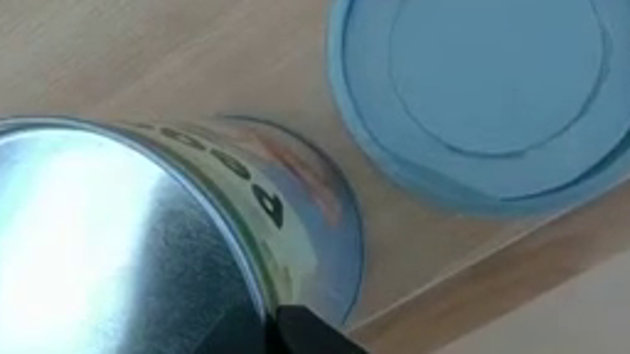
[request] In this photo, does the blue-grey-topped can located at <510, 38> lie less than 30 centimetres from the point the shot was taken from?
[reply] yes
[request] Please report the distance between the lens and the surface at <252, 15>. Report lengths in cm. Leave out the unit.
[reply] 21.8
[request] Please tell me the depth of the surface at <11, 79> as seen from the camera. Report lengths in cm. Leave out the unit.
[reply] 22.1
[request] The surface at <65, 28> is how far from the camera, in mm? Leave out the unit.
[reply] 220
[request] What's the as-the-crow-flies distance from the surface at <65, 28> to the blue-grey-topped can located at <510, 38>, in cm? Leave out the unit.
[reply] 12.4
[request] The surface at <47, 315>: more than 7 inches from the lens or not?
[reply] no
